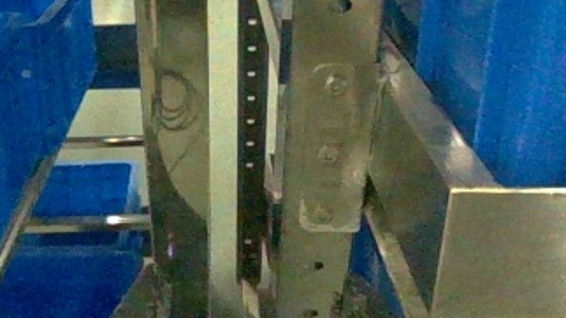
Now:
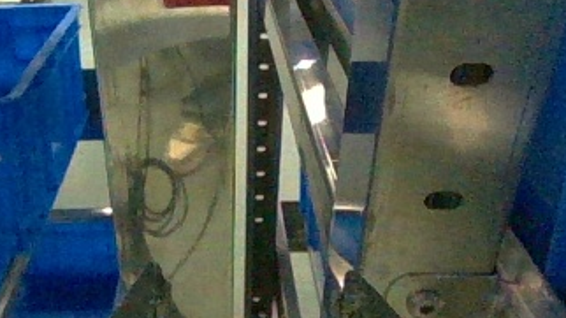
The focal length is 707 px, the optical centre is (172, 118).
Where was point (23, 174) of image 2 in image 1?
[47, 90]
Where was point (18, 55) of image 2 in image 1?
[36, 8]
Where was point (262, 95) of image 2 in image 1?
[249, 46]
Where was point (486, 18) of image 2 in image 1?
out of view
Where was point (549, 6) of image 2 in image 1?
out of view
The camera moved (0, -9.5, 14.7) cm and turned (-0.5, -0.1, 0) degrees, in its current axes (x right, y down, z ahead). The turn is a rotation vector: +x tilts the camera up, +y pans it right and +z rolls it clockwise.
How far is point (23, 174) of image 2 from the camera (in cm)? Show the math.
Match in image 1: (47, 90)
Lens distortion: small
Corrected for the turn = (47, 90) rotated by (0.5, 0.1, 0) degrees = (48, 84)
Disparity in y = 84 - 174 = -90 px
Pixels from centre = 84 - 118 = -34 px
Depth = (focal length · move down - pixels from centre · move ahead) / disparity = (707 · (-9.5) - (-34) · 14.7) / (-90) = (-6716.5 - (-499.8)) / (-90) = -6216.7 / (-90) = 69.1 cm
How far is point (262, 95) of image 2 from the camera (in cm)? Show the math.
Match in image 1: (249, 46)
Lens distortion: small
Corrected for the turn = (249, 46) rotated by (0.5, 0.1, 0) degrees = (250, 40)
Disparity in y = 40 - 95 = -55 px
Pixels from centre = 40 - 118 = -78 px
Depth = (focal length · move down - pixels from centre · move ahead) / disparity = (707 · (-9.5) - (-78) · 14.7) / (-55) = (-6716.5 - (-1146.6)) / (-55) = -5569.9 / (-55) = 101.3 cm
